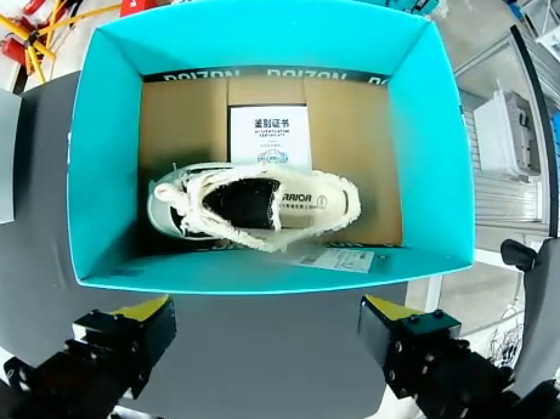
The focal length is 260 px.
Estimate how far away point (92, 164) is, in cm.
22.9
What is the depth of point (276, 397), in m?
0.353
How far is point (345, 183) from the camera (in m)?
0.296
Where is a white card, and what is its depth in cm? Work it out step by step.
Pixel: (265, 134)
Endpoints: (230, 137), (309, 137)
Size in the image = 309 - 230 = 79 px
True size ~ 11.0 cm
Depth = focal length * true size / size in the image = 260 * 11.0 / 79 = 36.2 cm
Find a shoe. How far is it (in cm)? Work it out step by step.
Pixel: (265, 208)
Endpoints: (248, 246), (260, 164)
Size in the image = sqrt((260 - 248)**2 + (246 - 164)**2) = 83 px
True size ~ 8.0 cm
Depth = focal length * true size / size in the image = 260 * 8.0 / 83 = 25.1 cm
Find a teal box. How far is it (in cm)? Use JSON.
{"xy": [289, 32], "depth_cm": 25.3}
